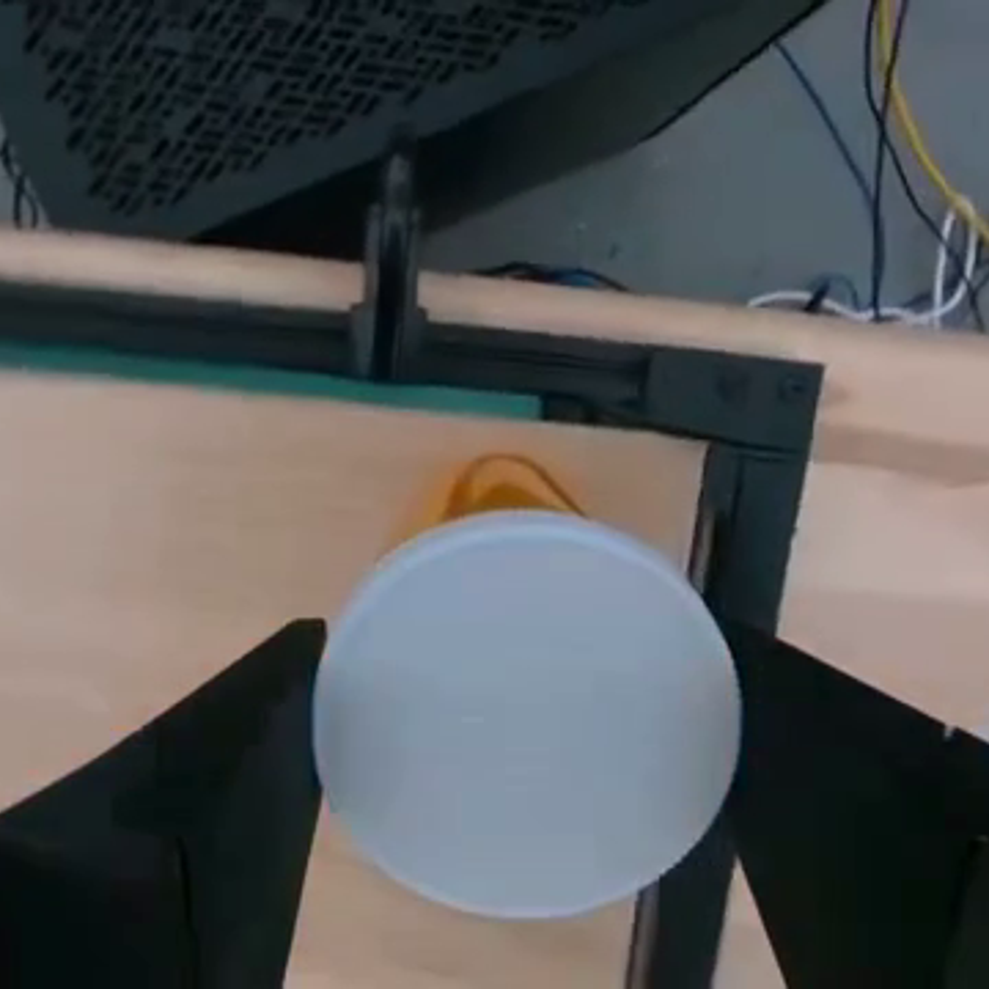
(1) Planning a pinch grasp on the orange bottle located at (520, 707): how wide is it? In centimeters, please.
Solution: 4.5 cm
(2) Estimate depth: the orange bottle located at (520, 707). In centimeters, please.
Solution: 9.0 cm
